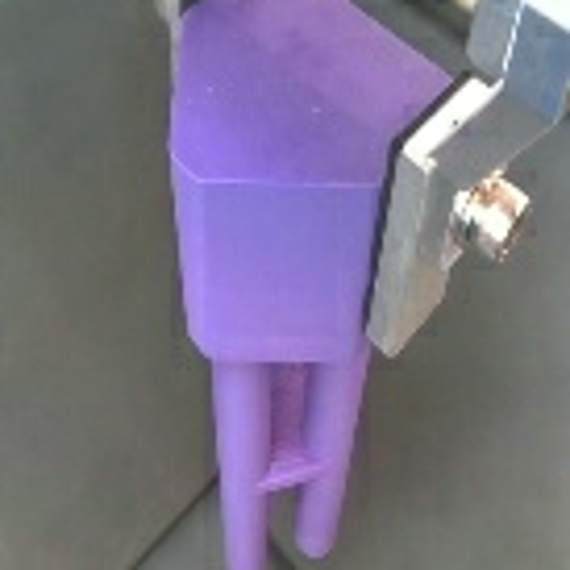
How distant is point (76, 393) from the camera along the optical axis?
299 mm

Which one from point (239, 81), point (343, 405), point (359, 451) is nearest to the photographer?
point (239, 81)

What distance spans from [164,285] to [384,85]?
201mm

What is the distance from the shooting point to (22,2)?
28.8 cm

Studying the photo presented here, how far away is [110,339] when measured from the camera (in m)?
0.309

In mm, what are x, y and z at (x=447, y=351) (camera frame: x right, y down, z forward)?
(72, 23, 293)

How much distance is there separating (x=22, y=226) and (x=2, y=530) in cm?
10.2

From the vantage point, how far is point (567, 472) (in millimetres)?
266

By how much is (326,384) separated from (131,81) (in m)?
0.182

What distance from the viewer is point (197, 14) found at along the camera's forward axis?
0.485 ft

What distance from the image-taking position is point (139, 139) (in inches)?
12.55

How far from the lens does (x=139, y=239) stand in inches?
12.52

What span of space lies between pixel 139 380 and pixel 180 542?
6.9 cm

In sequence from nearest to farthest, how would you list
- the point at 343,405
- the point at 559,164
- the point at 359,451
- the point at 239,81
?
the point at 239,81, the point at 343,405, the point at 559,164, the point at 359,451

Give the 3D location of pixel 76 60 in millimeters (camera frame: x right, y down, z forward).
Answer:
(-96, -78, 302)

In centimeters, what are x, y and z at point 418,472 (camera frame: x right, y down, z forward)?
(6.0, 6.4, 29.3)

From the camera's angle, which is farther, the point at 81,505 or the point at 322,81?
the point at 81,505

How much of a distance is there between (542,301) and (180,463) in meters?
0.181

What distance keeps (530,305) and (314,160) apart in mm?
176

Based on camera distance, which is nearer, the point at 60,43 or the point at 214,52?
the point at 214,52

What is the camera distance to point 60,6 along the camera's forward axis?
0.297 m

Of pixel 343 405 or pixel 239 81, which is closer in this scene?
pixel 239 81

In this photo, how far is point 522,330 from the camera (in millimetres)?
280
